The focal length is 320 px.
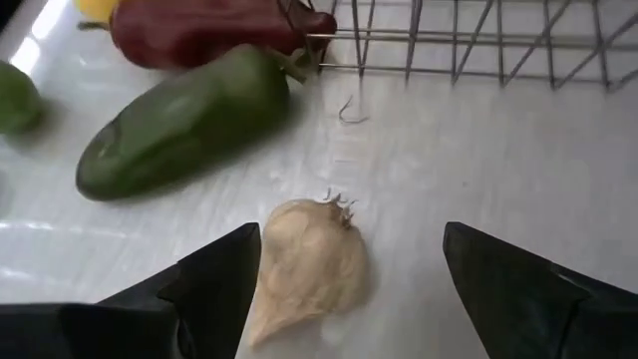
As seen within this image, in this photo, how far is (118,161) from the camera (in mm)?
154

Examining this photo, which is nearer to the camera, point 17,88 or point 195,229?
point 195,229

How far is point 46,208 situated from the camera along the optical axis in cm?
18.2

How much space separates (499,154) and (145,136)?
173 mm

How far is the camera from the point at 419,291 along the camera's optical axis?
14.3 cm

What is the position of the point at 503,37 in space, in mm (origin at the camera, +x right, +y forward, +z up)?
(105, 185, 84)

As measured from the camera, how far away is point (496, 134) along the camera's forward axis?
16.4 cm

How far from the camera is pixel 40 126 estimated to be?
206 mm

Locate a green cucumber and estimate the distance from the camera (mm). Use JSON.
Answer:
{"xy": [184, 126], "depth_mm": 151}

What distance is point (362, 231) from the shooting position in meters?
0.16

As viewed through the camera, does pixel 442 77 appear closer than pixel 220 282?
No

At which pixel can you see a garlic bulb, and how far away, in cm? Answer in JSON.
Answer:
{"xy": [311, 268], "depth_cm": 10.9}

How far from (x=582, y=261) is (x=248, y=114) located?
0.17 m

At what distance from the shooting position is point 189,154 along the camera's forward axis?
15.9 cm

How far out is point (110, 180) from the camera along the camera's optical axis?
157 mm

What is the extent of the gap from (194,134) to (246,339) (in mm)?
98

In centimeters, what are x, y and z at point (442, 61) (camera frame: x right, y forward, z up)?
(6.9, 18.5, 7.0)

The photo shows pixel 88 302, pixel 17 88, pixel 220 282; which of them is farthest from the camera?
pixel 17 88

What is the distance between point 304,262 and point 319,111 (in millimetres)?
100

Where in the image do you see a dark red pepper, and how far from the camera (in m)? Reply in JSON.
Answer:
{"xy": [204, 29], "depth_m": 0.175}
